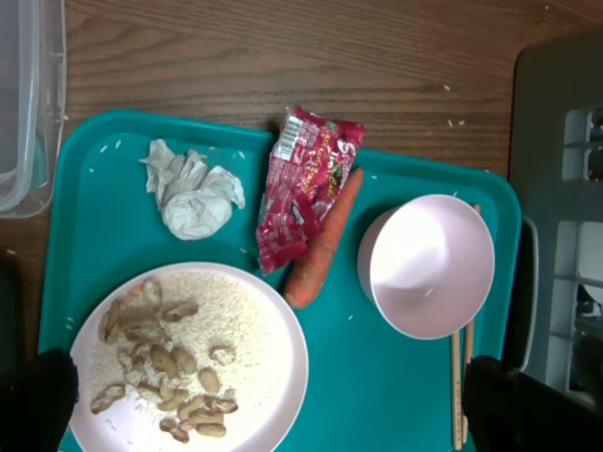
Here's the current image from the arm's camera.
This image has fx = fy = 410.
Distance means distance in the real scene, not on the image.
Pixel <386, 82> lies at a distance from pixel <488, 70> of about 11 centimetres.
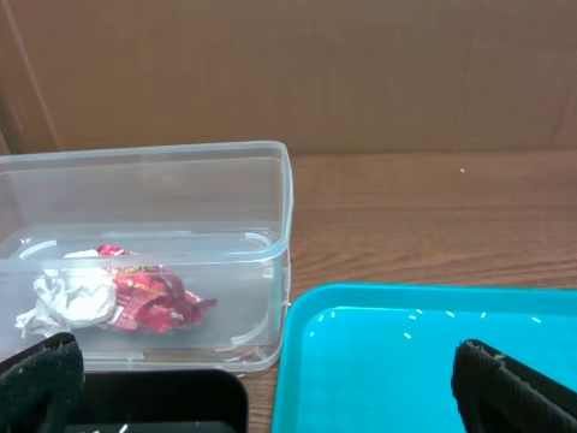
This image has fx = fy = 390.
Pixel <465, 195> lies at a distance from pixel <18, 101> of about 71 centimetres.
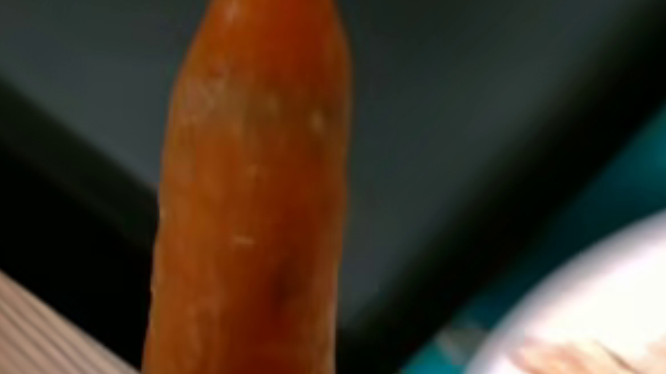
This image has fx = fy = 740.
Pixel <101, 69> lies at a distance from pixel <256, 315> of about 16 centimetres.
